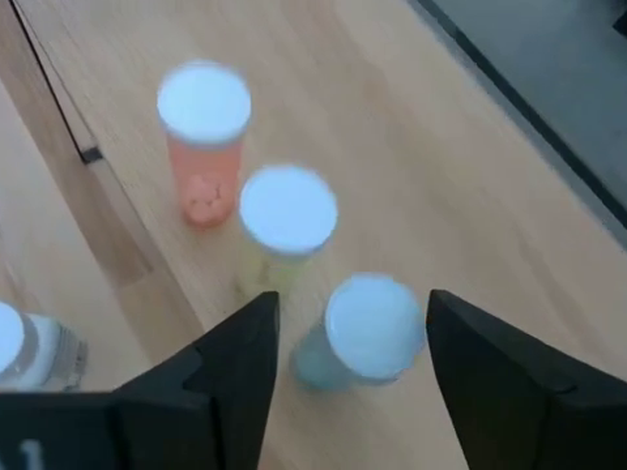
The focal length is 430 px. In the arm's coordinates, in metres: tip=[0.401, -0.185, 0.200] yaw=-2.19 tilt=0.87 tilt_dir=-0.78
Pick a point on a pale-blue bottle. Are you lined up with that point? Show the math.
Pale-blue bottle: at (369, 330)
Going straight down, the gripper lands at: (361, 312)
Gap right in the image ≈ 0.000 m
Gap up in the image ≈ -0.006 m
Image right, in the arm's axes = (cos(yaw), sin(yaw)) = (cos(-2.19), sin(-2.19)) = (-0.580, -0.814)
Image up, in the arm's axes = (-sin(yaw), cos(yaw)) = (0.814, -0.580)
Move = gap right × image right + gap up × image up = 0.000 × (-0.580, -0.814) + (-0.006) × (0.814, -0.580) = (-0.005, 0.003) m
Target = tip + move = (0.401, -0.185) + (-0.005, 0.003) = (0.396, -0.182) m
Length of the move = √((-0.005)² + 0.003²) = 0.006 m
Lined up (within 0.02 m)? 0.006 < 0.02, so yes
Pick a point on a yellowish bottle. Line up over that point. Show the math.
Yellowish bottle: at (282, 225)
Going straight down, the gripper lands at: (361, 312)
Gap right in the image ≈ -0.021 m
Gap up in the image ≈ 0.022 m
Image right, in the arm's axes = (cos(yaw), sin(yaw)) = (cos(-2.19), sin(-2.19)) = (-0.580, -0.814)
Image up, in the arm's axes = (-sin(yaw), cos(yaw)) = (0.814, -0.580)
Move = gap right × image right + gap up × image up = -0.021 × (-0.580, -0.814) + 0.022 × (0.814, -0.580) = (0.030, 0.004) m
Target = tip + move = (0.401, -0.185) + (0.030, 0.004) = (0.431, -0.181) m
Length of the move = √(0.030² + 0.004²) = 0.030 m
Lined up before moving (within 0.02 m)? 0.030 ≥ 0.02, so no
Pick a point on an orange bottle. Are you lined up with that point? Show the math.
Orange bottle: at (203, 148)
Going straight down, the gripper lands at: (361, 312)
Gap right in the image ≈ -0.045 m
Gap up in the image ≈ 0.046 m
Image right, in the arm's axes = (cos(yaw), sin(yaw)) = (cos(-2.19), sin(-2.19)) = (-0.580, -0.814)
Image up, in the arm's axes = (-sin(yaw), cos(yaw)) = (0.814, -0.580)
Move = gap right × image right + gap up × image up = -0.045 × (-0.580, -0.814) + 0.046 × (0.814, -0.580) = (0.064, 0.010) m
Target = tip + move = (0.401, -0.185) + (0.064, 0.010) = (0.465, -0.175) m
Length of the move = √(0.064² + 0.010²) = 0.065 m
Lined up (within 0.02 m)? 0.065 ≥ 0.02, so no
